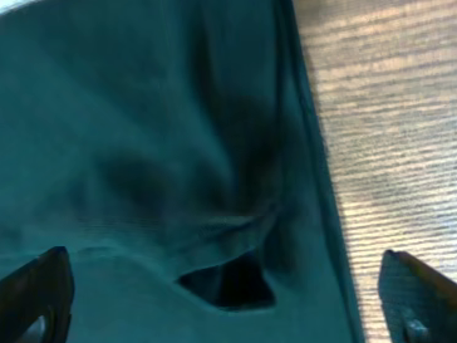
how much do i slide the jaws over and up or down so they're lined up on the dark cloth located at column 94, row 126 55 mm left, 2 mm up.
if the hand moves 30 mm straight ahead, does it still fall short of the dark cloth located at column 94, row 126 Yep.
